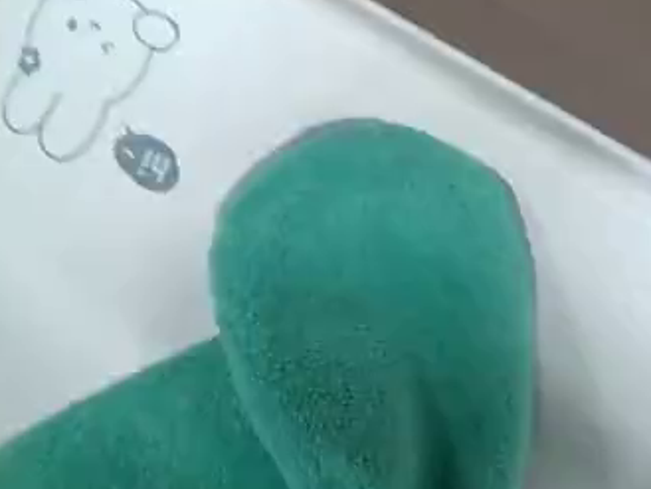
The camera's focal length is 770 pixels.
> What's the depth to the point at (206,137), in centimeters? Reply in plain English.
The point at (206,137) appears at a camera distance of 25 centimeters.
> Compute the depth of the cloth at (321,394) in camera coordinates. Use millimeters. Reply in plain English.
The distance between the lens and the cloth at (321,394) is 160 millimeters.
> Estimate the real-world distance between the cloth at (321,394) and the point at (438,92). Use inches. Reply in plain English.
Taking depth into account, the cloth at (321,394) and the point at (438,92) are 4 inches apart.
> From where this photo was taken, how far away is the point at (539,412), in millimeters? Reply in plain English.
Measured from the camera, the point at (539,412) is 200 millimeters away.
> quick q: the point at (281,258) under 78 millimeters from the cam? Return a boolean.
false
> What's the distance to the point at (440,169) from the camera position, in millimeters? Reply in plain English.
Seen from the camera, the point at (440,169) lies at a depth of 188 millimeters.
